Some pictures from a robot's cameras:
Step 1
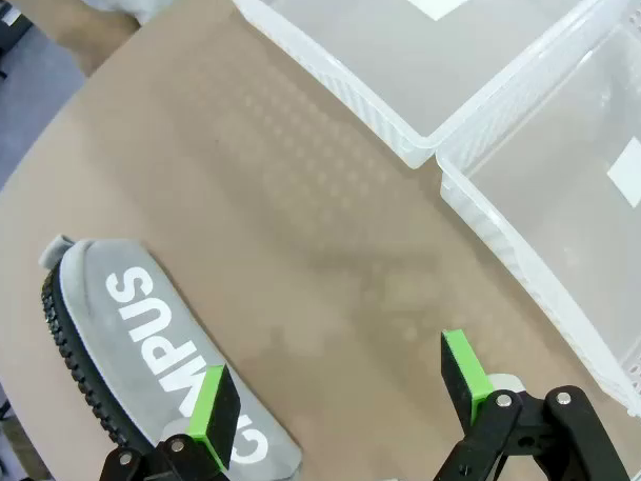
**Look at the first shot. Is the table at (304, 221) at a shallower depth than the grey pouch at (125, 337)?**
no

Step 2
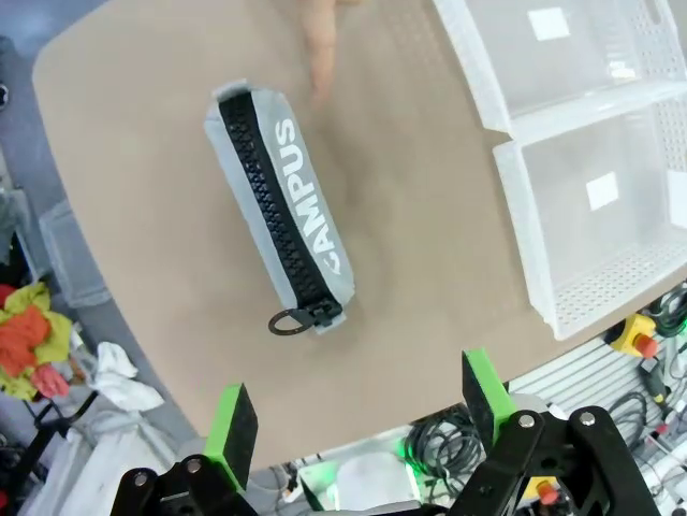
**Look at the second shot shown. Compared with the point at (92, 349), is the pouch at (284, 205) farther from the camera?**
no

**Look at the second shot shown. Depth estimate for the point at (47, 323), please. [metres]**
About 1.119 m.

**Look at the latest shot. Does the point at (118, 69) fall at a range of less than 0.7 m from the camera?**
yes

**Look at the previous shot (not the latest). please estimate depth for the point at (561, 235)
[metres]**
The depth is 0.224 m.

